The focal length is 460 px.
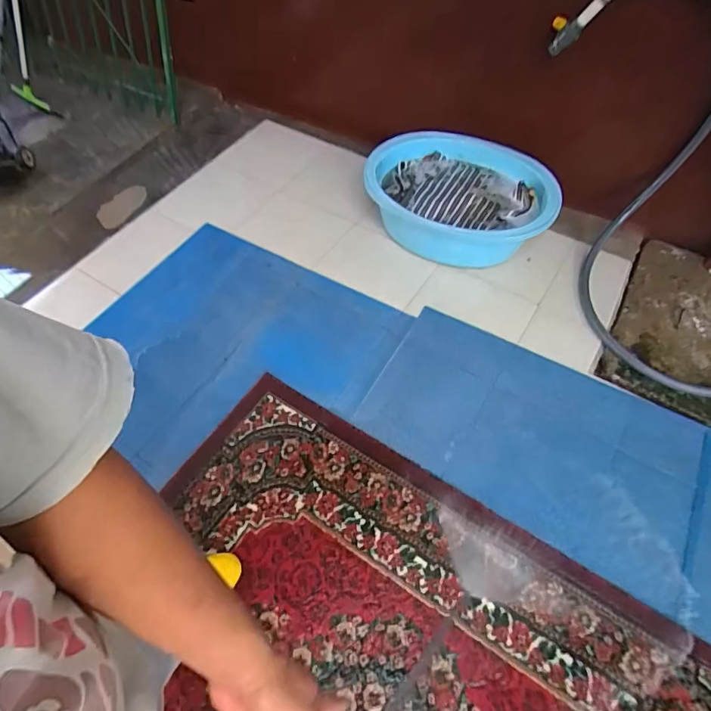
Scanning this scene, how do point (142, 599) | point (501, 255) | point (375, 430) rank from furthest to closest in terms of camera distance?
point (501, 255) > point (375, 430) > point (142, 599)

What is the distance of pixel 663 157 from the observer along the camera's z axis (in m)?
1.672

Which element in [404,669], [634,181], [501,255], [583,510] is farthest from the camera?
[634,181]

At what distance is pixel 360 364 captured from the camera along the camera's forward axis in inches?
61.47

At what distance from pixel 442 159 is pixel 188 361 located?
123.0 centimetres

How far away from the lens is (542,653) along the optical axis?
3.472ft

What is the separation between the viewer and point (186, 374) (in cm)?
159.1

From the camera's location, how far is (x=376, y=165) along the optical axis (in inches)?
67.98

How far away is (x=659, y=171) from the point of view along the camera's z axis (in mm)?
1699

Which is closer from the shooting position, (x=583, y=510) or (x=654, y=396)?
(x=583, y=510)

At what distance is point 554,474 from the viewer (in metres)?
1.253

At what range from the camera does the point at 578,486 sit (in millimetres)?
1240

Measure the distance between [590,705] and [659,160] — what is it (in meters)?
1.739

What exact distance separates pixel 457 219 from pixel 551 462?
927 mm

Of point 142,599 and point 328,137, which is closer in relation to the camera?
point 142,599

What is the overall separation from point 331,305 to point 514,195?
2.580 feet

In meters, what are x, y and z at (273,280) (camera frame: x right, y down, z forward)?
(-0.306, -0.281, 1.708)

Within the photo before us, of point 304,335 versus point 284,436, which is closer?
point 284,436

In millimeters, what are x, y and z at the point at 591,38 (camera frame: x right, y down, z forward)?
(766, -1031, 1489)

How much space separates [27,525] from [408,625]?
1016 mm

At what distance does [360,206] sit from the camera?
1.925m

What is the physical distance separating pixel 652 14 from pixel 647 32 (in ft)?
0.167

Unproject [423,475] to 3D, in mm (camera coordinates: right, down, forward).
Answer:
(192, 337, 1286)
